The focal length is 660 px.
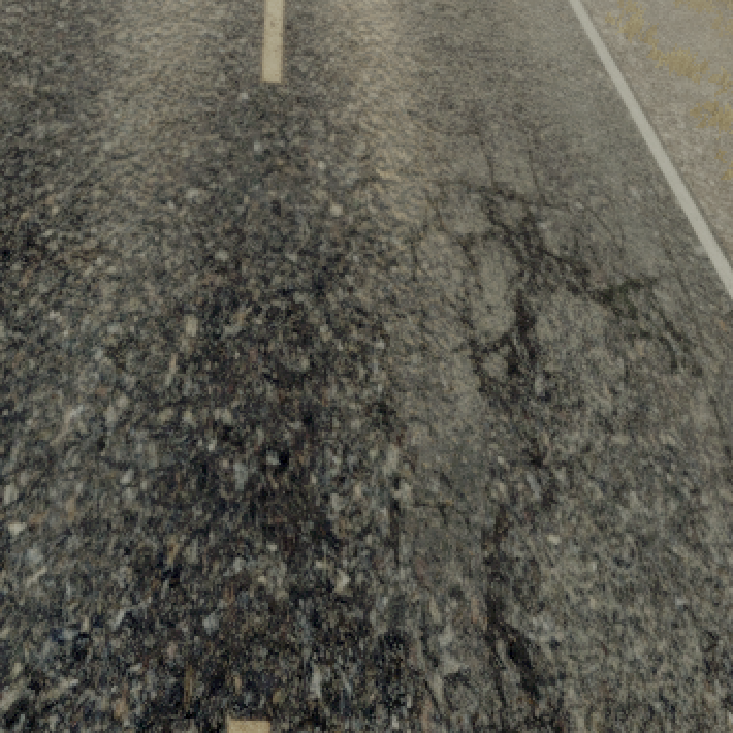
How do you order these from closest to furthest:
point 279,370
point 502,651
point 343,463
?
point 502,651 → point 343,463 → point 279,370

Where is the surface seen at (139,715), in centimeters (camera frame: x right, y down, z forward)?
(-94, 145, 259)

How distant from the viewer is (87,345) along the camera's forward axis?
149 inches

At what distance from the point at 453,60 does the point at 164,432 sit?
16.8ft

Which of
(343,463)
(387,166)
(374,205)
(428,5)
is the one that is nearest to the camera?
(343,463)

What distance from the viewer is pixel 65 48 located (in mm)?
5838

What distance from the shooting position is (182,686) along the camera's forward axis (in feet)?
8.81

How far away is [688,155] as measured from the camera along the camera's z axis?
6844 mm

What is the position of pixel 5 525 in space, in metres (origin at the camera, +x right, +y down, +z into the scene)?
(-1.72, 0.76, 3.02)

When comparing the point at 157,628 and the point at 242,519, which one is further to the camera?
the point at 242,519

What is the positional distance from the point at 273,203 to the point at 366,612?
3046 millimetres

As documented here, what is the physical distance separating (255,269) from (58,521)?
2051 millimetres

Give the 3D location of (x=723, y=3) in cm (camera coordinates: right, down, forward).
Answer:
(491, -497, 978)

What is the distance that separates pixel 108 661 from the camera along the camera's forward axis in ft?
8.86

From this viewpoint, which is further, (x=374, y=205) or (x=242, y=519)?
(x=374, y=205)

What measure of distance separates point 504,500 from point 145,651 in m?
1.97

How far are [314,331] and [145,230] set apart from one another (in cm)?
141

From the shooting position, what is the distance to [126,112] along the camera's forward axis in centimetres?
534

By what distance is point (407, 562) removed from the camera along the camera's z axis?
10.6ft

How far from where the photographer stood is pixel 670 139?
696 cm

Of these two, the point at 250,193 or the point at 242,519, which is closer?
the point at 242,519

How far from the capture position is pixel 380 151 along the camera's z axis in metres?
5.55

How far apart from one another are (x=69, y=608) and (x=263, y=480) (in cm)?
108
